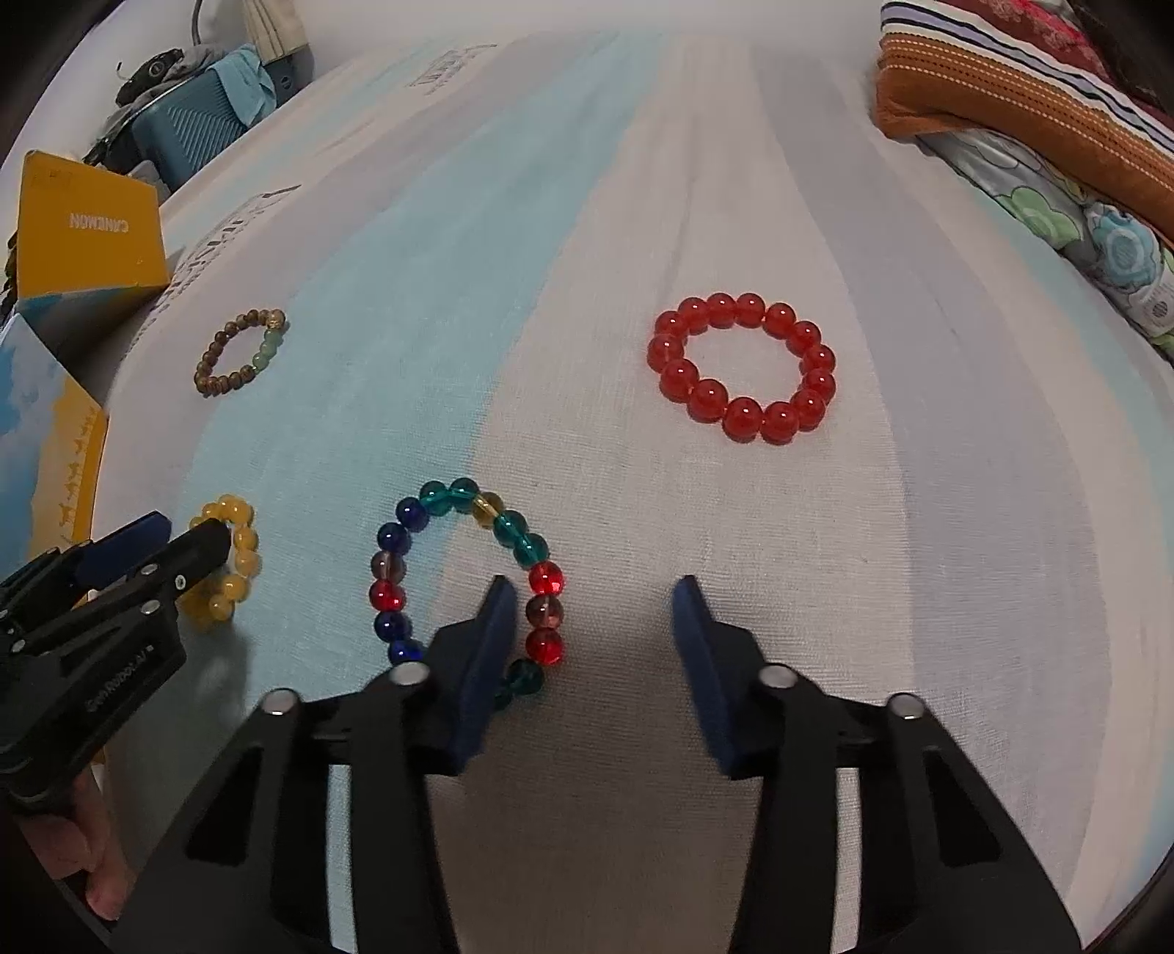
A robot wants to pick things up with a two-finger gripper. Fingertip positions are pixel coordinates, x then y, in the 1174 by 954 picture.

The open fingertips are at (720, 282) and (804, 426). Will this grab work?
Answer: No

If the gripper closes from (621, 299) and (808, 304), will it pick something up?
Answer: No

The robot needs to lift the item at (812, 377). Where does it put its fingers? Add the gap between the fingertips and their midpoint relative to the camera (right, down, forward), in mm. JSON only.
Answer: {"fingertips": [[636, 324], [848, 404]], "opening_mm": 90, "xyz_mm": [56, -45, 164]}

